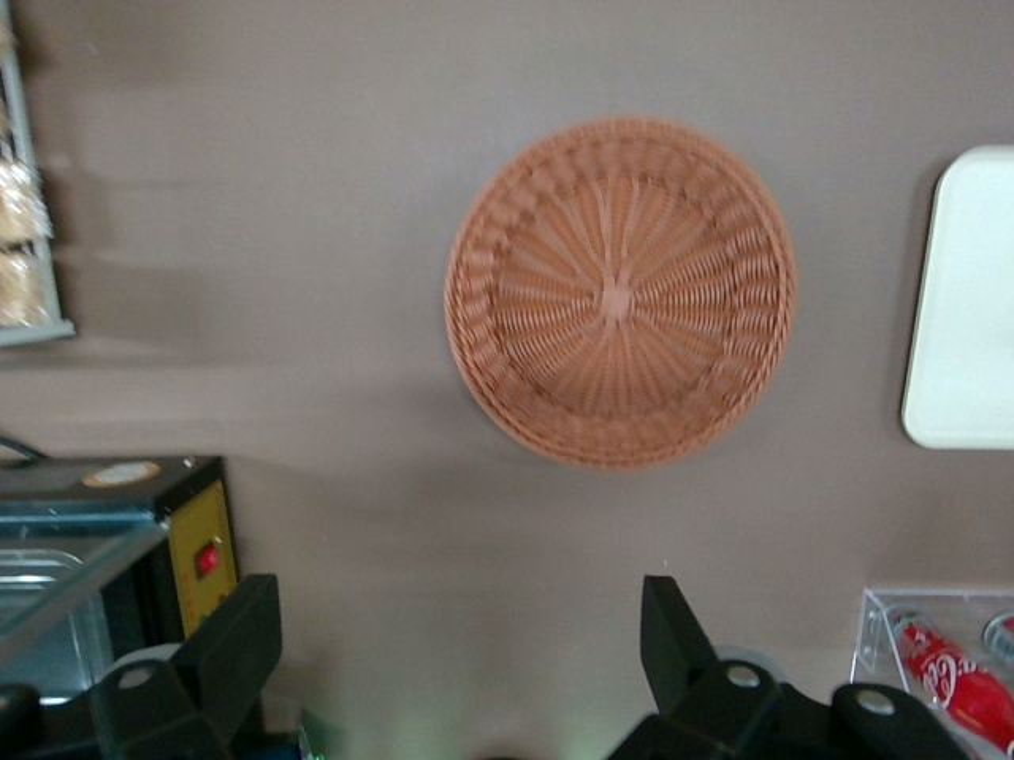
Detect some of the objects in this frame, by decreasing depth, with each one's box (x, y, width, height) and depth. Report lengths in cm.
1. clear plastic container: [851, 587, 163, 173]; 61.2 cm
2. white tray: [903, 146, 111, 302]; 56.4 cm
3. round wicker basket: [445, 117, 350, 352]; 55.8 cm
4. plastic-wrapped snack: [0, 252, 52, 74]; 55.7 cm
5. red Coca-Cola bottle: [889, 611, 125, 147]; 50.0 cm
6. black yellow toaster oven: [0, 456, 238, 245]; 45.0 cm

